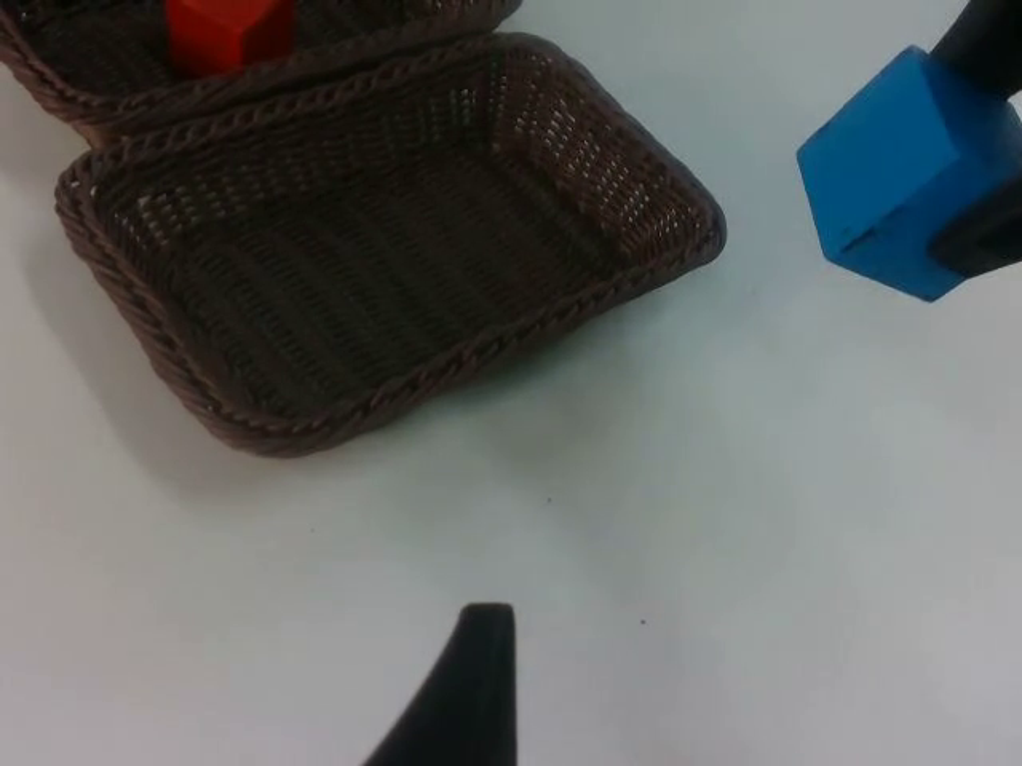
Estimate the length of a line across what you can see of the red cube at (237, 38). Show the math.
Actual size ~ 6.7 cm
Edges: (170, 38), (293, 38)
Size in pixels = 293 - 170 = 123 px
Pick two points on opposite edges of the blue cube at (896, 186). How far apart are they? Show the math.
Actual size ~ 6.7 cm
Edges: (853, 270), (955, 73)
Size in pixels = sqrt((955 - 853)**2 + (270 - 73)**2) = 222 px
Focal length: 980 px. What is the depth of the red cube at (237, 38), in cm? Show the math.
Depth = focal length * actual size / size in pixels = 980 * 6.7 / 123 = 53.4 cm
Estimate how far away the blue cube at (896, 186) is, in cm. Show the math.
Depth = focal length * actual size / size in pixels = 980 * 6.7 / 222 = 29.6 cm
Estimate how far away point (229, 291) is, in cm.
48.8
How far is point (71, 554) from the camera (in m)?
0.410
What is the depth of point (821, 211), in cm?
31.4
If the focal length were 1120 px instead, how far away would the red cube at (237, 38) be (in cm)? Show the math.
Depth = focal length * actual size / size in pixels = 1120 * 6.7 / 123 = 61.0 cm
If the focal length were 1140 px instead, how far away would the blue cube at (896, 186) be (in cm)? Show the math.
Depth = focal length * actual size / size in pixels = 1140 * 6.7 / 222 = 34.4 cm
